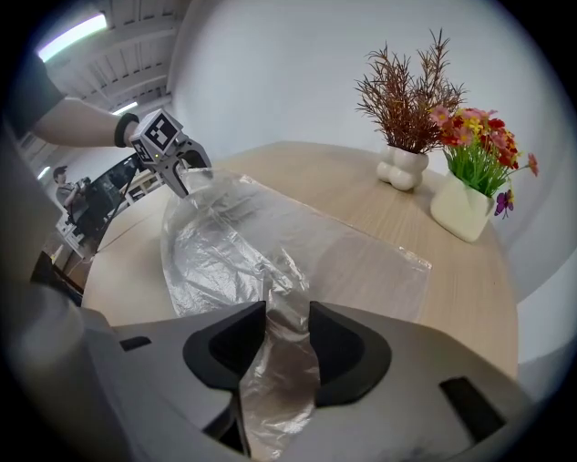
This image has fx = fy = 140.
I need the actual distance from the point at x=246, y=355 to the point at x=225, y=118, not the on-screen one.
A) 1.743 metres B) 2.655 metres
A

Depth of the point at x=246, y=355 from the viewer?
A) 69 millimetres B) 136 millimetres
A

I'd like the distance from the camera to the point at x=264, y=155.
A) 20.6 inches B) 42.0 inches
A

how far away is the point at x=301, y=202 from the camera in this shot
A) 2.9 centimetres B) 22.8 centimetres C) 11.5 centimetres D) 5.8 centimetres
B

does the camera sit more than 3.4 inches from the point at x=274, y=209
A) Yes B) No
A

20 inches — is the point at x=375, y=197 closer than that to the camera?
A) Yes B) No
A

